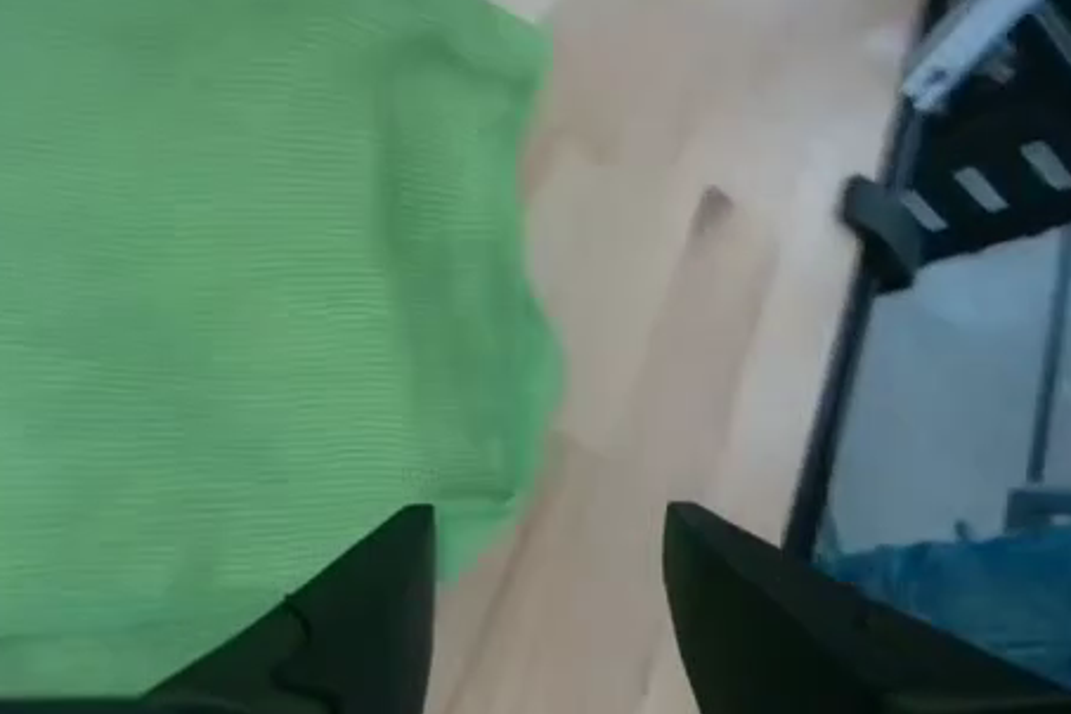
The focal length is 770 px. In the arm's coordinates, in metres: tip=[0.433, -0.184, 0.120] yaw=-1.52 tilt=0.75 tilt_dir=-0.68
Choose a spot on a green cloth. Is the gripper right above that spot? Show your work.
Green cloth: pixel (133, 329)
Going straight down, the gripper lands at: (292, 546)
Gap right in the picture: about -0.046 m
Gap up in the picture: about 0.049 m
Picture right, in the arm's axes = (cos(yaw), sin(yaw)) = (cos(-1.52), sin(-1.52)) = (0.051, -0.999)
Picture up, in the arm's axes = (-sin(yaw), cos(yaw)) = (0.999, 0.051)
Move = gap right * picture right + gap up * picture up = -0.046 * (0.051, -0.999) + 0.049 * (0.999, 0.051) = (0.047, 0.048) m
New position = tip + move = (0.433, -0.184) + (0.047, 0.048) = (0.480, -0.136) m
Length of the move = sqrt(0.047^2 + 0.048^2) = 0.067 m
Lined up (within 0.02 m)? 0.067 >= 0.02, so no
